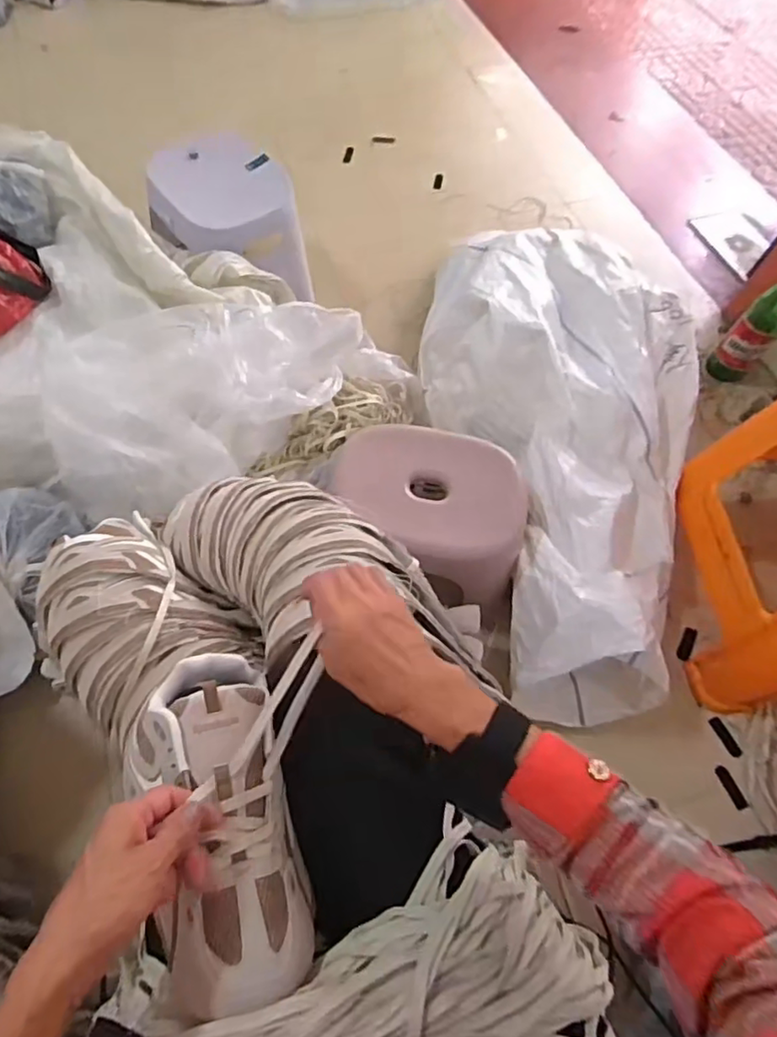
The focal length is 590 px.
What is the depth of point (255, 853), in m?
0.407
